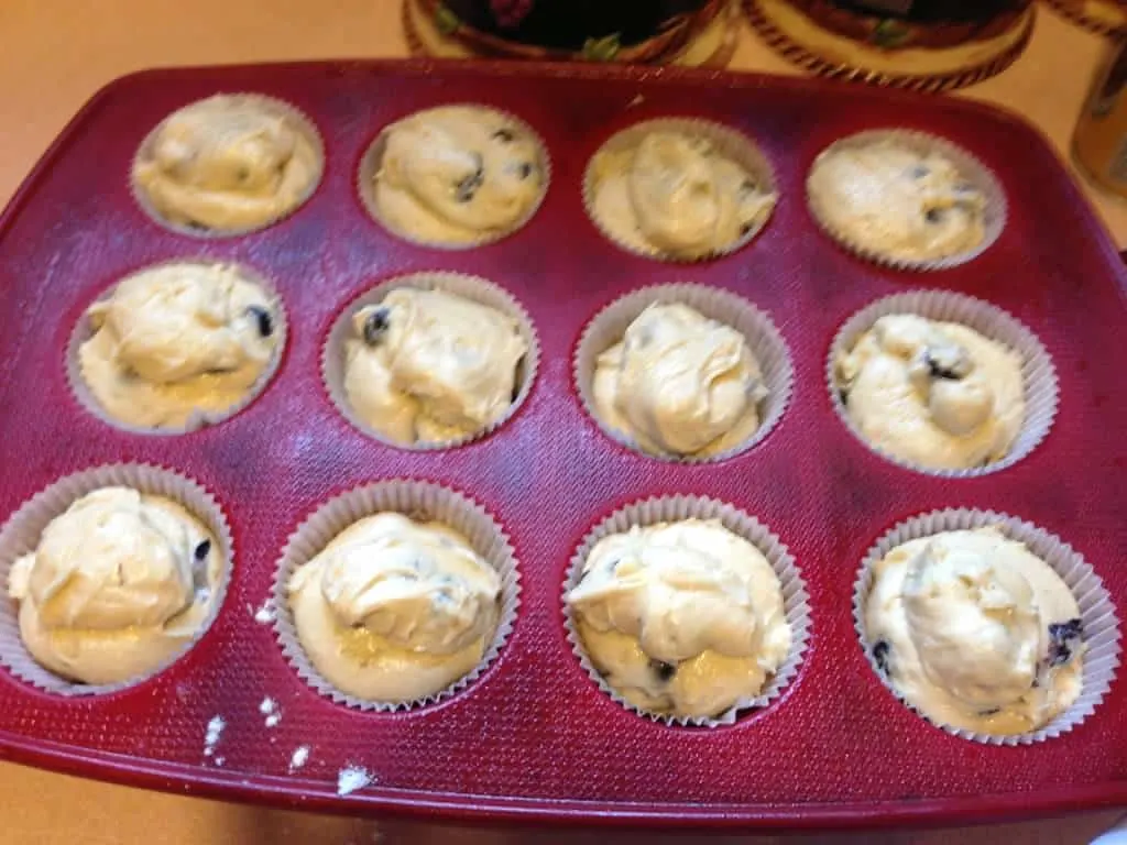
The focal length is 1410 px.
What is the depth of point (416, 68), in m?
0.457
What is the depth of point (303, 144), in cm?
45.0
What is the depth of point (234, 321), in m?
0.407
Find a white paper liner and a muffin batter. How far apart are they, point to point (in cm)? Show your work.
White paper liner: pixel (1059, 562), depth ≈ 37.6 cm
Muffin batter: pixel (682, 616), depth ≈ 35.4 cm
Gap in the image plane ≈ 10.3 cm
Depth gap = 37.6 − 35.4 = 2.2 cm
Total distance = √(gap in the image plane² + depth gap²) = √(10.3² + 2.2²) = 10.5 cm
